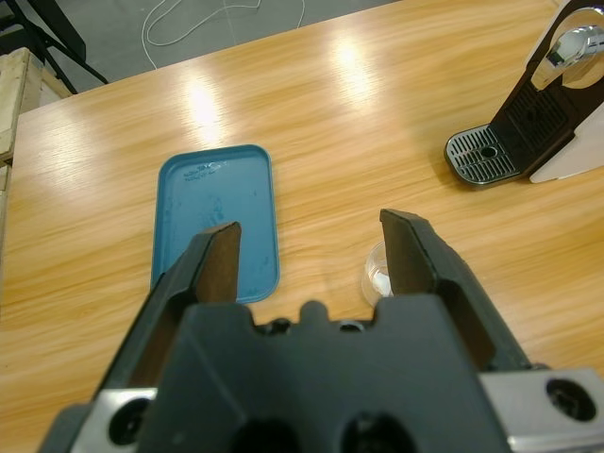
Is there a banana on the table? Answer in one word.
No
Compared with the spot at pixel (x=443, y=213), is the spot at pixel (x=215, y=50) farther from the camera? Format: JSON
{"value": true}
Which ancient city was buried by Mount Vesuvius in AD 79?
Pompeii
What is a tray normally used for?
It is used for carrying or holding items such as food and drinks.
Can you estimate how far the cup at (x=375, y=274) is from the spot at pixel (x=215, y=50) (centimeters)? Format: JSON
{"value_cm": 175.9}
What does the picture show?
A dark two-fingered gripper is over a wooden table that holds a blue tray, a small clear container and a black machine with a slotted drip tray.
